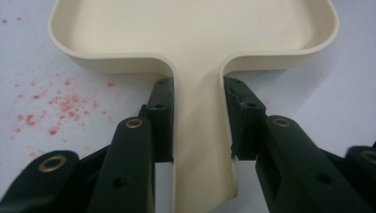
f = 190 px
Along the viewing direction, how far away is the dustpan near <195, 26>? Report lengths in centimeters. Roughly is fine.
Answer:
14
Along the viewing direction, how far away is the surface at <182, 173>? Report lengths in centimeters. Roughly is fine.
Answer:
10
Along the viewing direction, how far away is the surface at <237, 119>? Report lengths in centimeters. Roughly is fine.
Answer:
8
